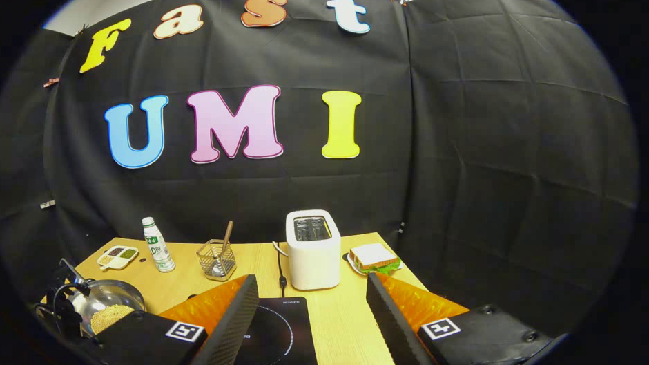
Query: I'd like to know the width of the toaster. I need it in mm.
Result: Around 123 mm, I'd say.
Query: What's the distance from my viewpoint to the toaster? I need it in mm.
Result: It's 479 mm away.
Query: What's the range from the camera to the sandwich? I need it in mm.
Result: Maybe 566 mm.
